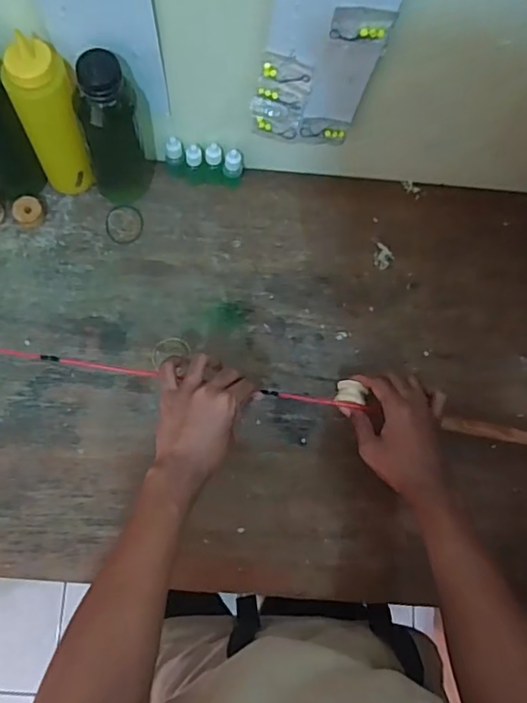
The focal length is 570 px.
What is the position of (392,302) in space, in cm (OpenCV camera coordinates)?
(15.0, -5.7, 68.4)

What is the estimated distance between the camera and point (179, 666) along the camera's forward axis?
1.640ft

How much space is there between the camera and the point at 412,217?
0.717m

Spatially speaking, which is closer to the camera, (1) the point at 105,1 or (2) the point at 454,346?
(1) the point at 105,1

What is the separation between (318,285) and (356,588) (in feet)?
1.107

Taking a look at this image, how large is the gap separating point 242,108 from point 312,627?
54.1cm

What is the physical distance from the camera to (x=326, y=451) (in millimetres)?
638

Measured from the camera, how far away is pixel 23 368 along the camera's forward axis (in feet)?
2.035

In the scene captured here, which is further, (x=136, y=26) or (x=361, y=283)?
(x=361, y=283)

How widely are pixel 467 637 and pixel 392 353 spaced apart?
321mm

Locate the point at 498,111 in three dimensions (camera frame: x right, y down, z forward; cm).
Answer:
(24.8, -25.3, 63.5)

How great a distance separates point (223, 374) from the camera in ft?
1.798

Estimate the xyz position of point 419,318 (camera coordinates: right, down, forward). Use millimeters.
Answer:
(181, -38, 681)

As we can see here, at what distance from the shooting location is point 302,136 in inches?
24.37

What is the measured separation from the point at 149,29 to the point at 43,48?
0.324 feet

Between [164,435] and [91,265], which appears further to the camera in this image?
[91,265]

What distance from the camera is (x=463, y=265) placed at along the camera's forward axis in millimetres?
703

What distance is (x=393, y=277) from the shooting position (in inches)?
27.25

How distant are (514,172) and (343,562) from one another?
1.573 ft

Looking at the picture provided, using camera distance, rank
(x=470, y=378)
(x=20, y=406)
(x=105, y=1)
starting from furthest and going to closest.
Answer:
1. (x=470, y=378)
2. (x=20, y=406)
3. (x=105, y=1)

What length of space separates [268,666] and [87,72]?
513 millimetres

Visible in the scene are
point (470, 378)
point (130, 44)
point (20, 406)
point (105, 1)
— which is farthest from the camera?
point (470, 378)

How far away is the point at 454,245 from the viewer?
0.708 m
